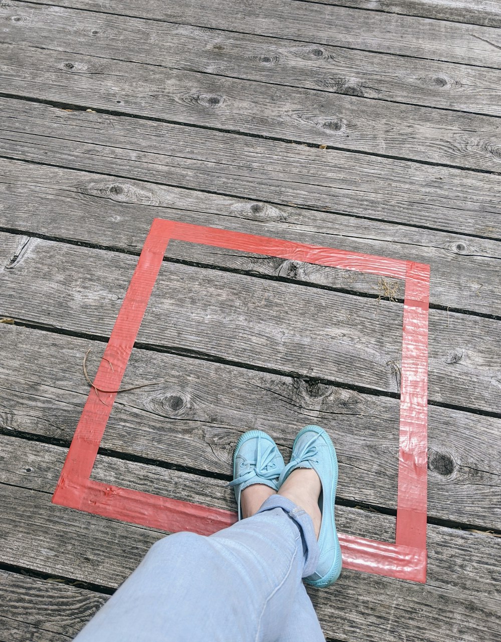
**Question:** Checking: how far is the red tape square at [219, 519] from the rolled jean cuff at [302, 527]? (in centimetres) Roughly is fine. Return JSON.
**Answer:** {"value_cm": 18}

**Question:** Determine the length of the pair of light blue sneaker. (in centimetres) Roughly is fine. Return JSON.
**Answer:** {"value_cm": 26}

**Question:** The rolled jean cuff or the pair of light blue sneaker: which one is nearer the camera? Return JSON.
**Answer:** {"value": "rolled jean cuff"}

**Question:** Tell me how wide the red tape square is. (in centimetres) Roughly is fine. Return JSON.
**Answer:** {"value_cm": 58}

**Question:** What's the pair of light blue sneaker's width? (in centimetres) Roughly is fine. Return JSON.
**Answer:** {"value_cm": 19}

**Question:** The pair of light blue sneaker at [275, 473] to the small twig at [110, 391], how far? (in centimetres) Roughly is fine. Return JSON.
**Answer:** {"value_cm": 32}

